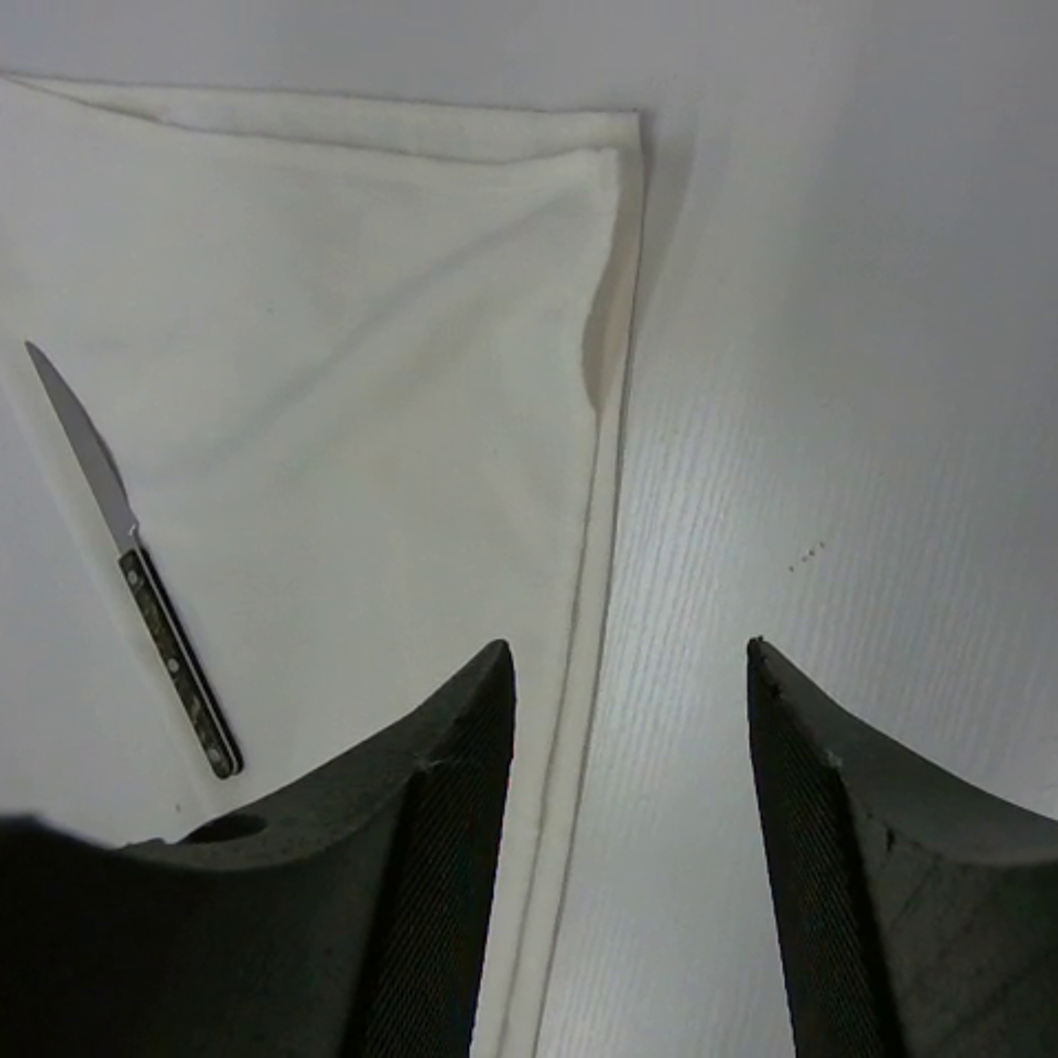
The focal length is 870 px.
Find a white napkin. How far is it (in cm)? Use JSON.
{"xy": [331, 320], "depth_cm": 33.4}
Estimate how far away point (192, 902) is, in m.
0.045
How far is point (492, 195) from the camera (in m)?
0.294
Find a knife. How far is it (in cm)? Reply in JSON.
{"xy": [98, 463], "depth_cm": 41.0}
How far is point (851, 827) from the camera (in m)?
0.075
